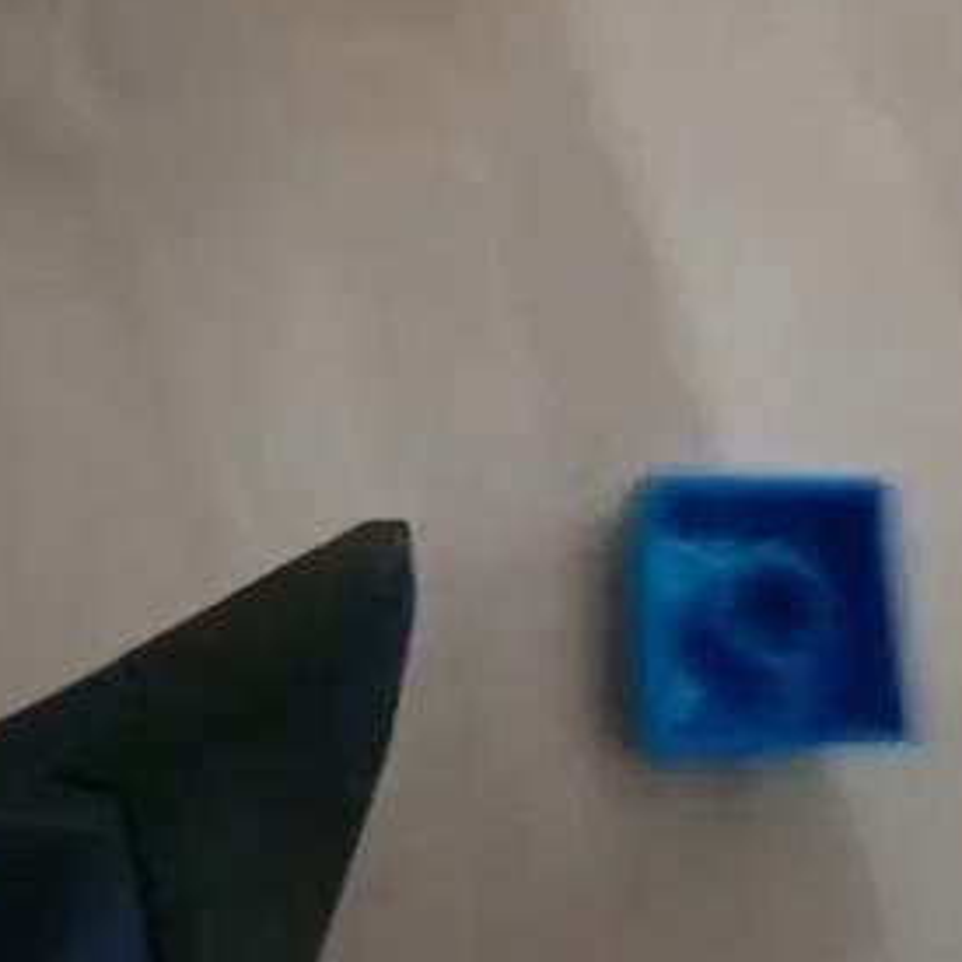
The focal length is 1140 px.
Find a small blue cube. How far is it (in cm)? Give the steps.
Position in the image: (767, 613)
Opposite edges: (760, 477), (760, 760)
Size in the image = 760 - 477 = 283 px
Physical size ~ 3.2 cm
Distance from the camera = focal length * physical size / size in the image = 1140 * 3.2 / 283 = 12.9 cm
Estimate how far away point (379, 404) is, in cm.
15.4
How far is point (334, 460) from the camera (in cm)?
15.0
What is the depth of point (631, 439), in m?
0.16
